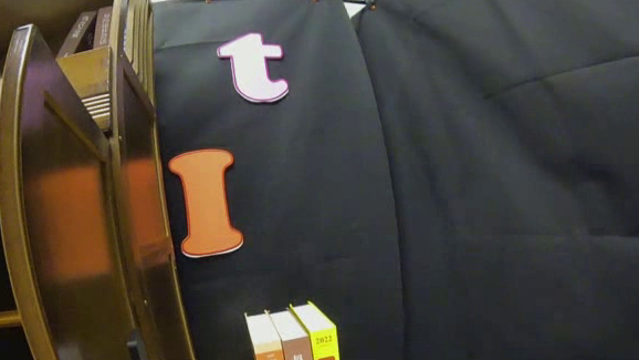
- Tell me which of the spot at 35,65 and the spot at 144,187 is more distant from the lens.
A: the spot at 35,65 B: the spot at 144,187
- B
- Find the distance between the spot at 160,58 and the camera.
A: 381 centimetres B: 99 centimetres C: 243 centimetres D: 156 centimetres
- B
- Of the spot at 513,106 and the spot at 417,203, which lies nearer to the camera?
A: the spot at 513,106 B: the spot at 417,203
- A
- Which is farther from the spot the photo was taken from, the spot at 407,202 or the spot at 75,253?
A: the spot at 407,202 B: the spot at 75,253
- A
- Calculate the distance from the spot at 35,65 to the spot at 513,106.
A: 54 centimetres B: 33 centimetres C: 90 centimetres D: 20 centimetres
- C
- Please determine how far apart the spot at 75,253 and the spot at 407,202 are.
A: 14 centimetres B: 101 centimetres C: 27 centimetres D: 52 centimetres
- B
